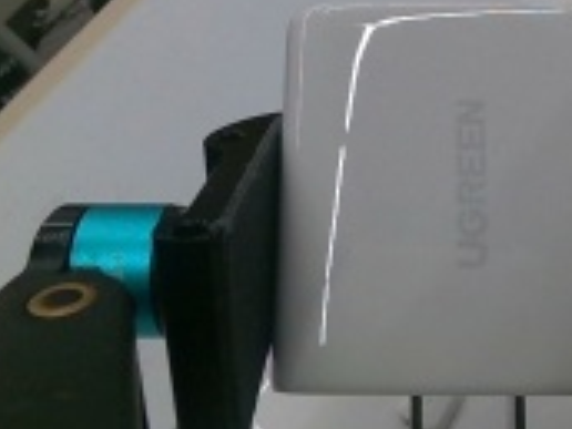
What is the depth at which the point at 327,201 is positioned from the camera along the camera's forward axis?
0.260ft

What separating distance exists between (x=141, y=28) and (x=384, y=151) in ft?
1.157

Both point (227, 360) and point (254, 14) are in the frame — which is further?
point (254, 14)

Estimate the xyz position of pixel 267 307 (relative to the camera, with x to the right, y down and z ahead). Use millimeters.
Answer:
(-2, 10, 77)

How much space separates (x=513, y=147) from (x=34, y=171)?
0.331 metres

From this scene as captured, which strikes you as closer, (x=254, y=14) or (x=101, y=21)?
(x=254, y=14)

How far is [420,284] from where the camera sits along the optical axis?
0.075 metres

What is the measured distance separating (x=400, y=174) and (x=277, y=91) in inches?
9.03

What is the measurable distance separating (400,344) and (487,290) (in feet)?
0.034

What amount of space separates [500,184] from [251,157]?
2.7 cm

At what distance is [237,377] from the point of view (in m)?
0.069

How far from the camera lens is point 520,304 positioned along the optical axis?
0.072m

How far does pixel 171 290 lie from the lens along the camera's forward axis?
0.065 metres

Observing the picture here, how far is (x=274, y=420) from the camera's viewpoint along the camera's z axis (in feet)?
0.566

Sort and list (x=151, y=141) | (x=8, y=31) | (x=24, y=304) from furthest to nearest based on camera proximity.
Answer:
(x=8, y=31)
(x=151, y=141)
(x=24, y=304)

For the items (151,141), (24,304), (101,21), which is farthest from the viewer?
(101,21)

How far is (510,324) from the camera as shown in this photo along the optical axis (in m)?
0.072

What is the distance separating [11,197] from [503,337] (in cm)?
33.5

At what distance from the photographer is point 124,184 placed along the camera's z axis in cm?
32.2

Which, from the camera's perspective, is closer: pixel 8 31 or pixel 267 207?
pixel 267 207

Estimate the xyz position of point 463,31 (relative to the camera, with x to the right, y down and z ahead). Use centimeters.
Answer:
(2.1, -2.1, 8.1)

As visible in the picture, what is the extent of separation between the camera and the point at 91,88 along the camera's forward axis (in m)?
0.395

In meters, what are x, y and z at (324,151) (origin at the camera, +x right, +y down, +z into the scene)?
(0.005, -0.007, 0.081)
